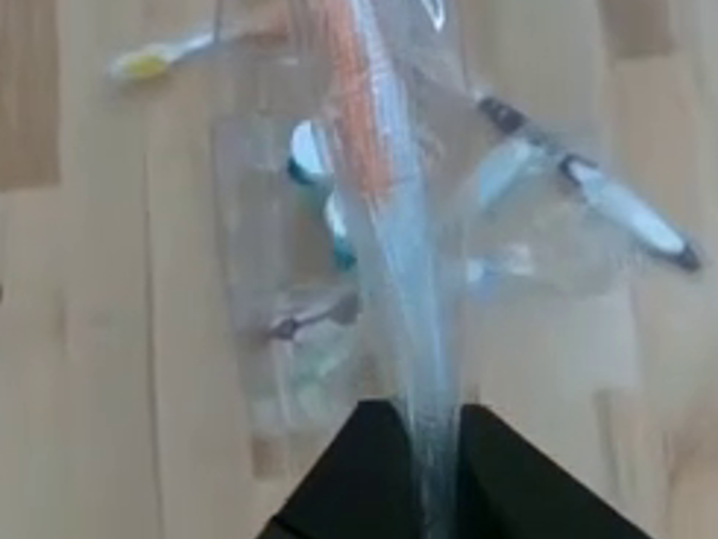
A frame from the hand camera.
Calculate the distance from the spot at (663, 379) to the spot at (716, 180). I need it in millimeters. 92 millimeters
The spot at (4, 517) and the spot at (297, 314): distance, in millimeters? 169 millimeters
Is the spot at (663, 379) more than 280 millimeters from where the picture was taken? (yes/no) Yes
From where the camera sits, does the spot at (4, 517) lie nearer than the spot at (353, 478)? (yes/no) No
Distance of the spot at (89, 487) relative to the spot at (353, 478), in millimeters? 387 millimeters
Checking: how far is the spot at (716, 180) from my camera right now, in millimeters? 428 millimeters
